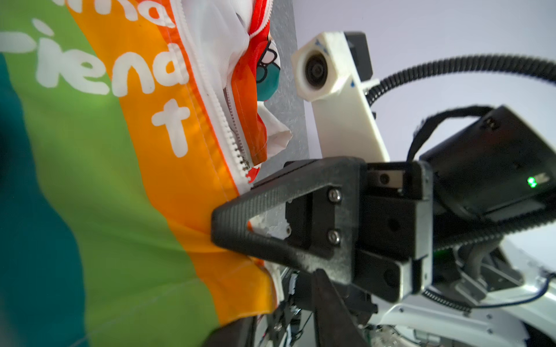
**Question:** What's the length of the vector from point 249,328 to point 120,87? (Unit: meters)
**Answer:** Somewhere around 0.126 m.

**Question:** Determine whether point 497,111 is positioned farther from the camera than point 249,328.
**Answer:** Yes.

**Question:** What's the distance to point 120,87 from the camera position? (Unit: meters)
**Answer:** Approximately 0.104 m.

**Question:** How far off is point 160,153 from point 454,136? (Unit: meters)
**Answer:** Looks like 0.169 m.

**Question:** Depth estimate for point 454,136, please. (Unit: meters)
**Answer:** It's roughly 0.126 m from the lens.

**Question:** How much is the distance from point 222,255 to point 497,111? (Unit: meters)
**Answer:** Approximately 0.156 m.

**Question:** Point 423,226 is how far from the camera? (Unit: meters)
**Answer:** Its depth is about 0.095 m.

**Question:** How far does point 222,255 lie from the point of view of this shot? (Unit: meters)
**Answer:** 0.079 m from the camera.

